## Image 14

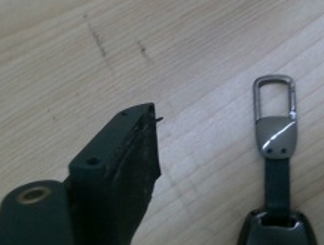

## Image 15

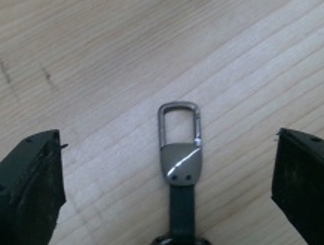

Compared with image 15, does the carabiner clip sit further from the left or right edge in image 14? left
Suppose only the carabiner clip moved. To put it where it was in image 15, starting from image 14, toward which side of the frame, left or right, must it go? left
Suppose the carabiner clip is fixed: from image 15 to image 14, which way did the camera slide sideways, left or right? left
